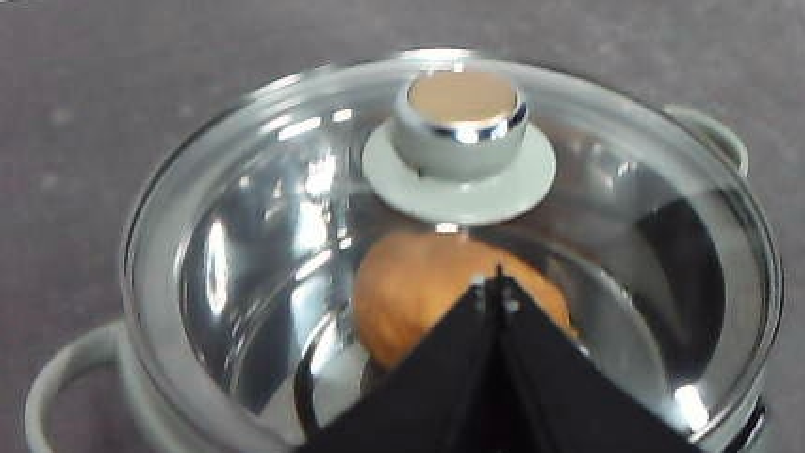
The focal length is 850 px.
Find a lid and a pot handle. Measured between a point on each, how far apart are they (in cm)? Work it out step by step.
Lid: pixel (532, 165), depth ≈ 30.5 cm
Pot handle: pixel (93, 350), depth ≈ 29.1 cm
Offset in the image plane ≈ 16.2 cm
Depth offset = 30.5 − 29.1 = 1.4 cm
Distance = √(offset in the image plane² + depth offset²) = √(16.2² + 1.4²) = 16.3 cm
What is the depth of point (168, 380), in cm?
26.2
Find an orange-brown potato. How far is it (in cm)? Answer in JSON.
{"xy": [411, 278], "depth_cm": 35.0}
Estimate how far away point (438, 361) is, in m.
0.101
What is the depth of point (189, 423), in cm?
24.9
